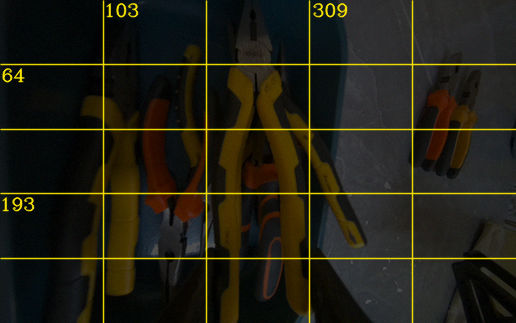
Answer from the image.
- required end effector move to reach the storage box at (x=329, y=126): 4.6 cm right, 5.1 cm up, 5.2 cm forward
